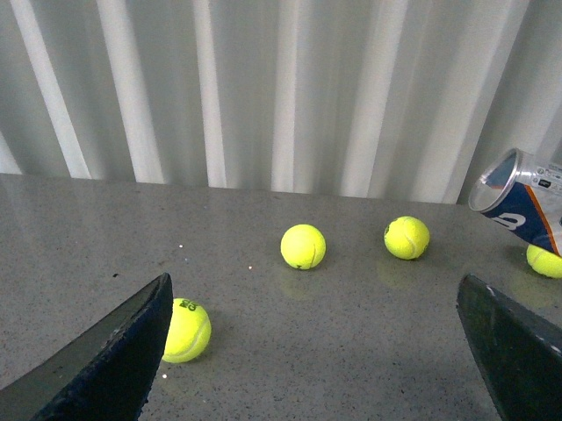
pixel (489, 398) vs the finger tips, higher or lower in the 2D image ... lower
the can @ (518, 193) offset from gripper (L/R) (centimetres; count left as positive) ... -21.8
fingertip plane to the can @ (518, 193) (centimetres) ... 21.9
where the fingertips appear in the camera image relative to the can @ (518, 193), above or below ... below
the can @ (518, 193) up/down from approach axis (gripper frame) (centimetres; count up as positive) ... -7.8
